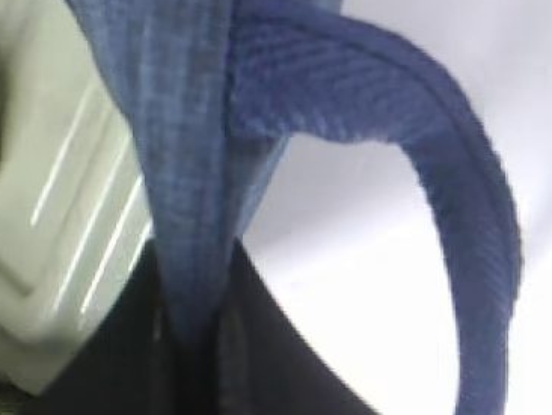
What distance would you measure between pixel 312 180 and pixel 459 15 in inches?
3.11

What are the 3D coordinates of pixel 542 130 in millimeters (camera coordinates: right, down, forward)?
(90, -27, 265)

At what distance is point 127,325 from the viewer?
90 millimetres

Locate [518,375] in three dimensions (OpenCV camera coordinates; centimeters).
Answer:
(8.2, 5.6, 27.2)

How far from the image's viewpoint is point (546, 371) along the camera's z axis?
26.9 cm

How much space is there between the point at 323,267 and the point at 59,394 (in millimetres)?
212

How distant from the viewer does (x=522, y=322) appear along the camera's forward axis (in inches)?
10.63

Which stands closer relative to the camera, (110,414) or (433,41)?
(110,414)

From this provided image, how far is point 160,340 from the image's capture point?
88 mm

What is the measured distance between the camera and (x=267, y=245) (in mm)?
289

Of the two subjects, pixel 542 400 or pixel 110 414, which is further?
pixel 542 400

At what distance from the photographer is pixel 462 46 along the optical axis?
0.27m

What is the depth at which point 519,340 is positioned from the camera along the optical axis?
10.66 inches

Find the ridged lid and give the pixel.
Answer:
(61,209)

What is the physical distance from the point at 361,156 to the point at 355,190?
0.01 meters

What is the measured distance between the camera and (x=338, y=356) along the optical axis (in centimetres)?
28.5
